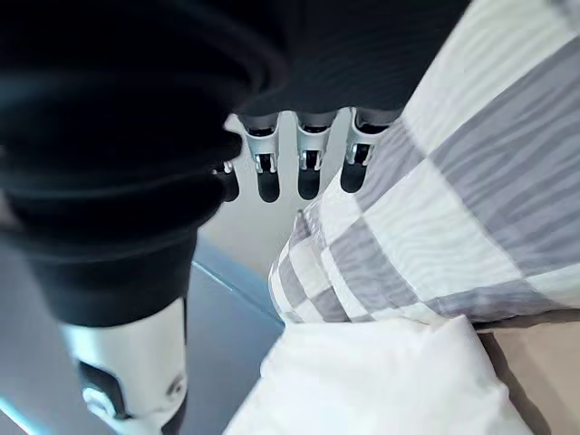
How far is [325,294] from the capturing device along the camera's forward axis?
0.649 meters

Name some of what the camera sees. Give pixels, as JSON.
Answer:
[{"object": "pillow", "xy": [452, 207]}]

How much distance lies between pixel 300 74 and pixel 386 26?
22mm

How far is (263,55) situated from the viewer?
6.3cm

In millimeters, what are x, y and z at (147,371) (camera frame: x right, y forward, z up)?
(-52, 117, -57)

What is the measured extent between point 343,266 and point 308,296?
0.196 meters

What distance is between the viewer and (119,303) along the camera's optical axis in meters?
0.095

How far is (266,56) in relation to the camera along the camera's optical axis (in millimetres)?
64

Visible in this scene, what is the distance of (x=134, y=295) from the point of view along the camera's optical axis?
96 millimetres

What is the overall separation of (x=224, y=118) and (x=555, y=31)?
8.06 inches

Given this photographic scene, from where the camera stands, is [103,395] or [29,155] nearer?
[29,155]

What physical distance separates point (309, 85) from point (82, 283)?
0.284 feet

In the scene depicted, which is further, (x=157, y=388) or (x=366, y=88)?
(x=157, y=388)

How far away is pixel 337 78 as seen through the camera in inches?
3.12

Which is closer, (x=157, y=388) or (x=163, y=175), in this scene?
(x=163, y=175)

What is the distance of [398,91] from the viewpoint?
8.6 centimetres

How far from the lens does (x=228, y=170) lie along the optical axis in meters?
0.181

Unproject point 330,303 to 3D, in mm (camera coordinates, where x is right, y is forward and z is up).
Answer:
(122, 648, -163)
